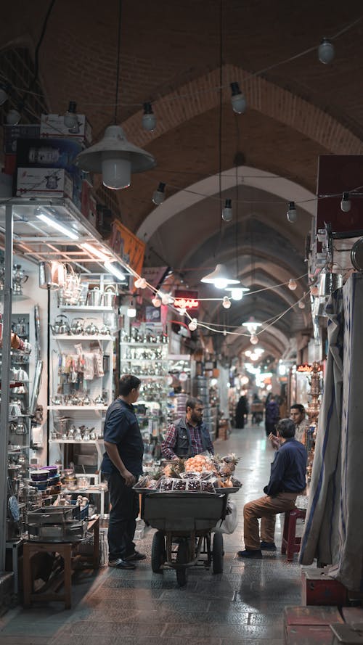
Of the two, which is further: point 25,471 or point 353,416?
point 25,471

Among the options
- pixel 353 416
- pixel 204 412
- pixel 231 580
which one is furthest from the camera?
pixel 204 412

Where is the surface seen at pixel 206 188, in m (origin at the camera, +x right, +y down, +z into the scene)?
(0.49, -2.63, 13.81)

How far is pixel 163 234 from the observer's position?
15102 millimetres

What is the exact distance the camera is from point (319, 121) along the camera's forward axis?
33.4ft

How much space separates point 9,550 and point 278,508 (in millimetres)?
2539

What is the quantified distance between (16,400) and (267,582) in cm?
304

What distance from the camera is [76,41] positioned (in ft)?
30.7

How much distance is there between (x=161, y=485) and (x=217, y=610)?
1.02m

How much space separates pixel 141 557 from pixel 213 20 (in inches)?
281

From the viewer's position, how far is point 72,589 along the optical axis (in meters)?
5.43

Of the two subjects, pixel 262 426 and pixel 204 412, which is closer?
pixel 204 412

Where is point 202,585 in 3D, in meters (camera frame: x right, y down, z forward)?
(0.16, 2.07, 5.56)

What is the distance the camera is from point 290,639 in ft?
8.89

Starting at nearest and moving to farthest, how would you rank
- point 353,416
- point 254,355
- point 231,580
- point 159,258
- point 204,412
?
point 353,416
point 231,580
point 159,258
point 204,412
point 254,355

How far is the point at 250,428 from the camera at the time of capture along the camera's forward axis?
33.6 metres

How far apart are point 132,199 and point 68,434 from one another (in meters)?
5.89

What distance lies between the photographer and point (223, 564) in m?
6.23

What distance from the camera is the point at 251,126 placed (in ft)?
39.8

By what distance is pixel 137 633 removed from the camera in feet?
14.6

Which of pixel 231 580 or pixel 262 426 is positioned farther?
pixel 262 426

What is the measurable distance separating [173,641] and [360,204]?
14.3 feet

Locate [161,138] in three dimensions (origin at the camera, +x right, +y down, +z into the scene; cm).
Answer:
(-35, -321, 1233)
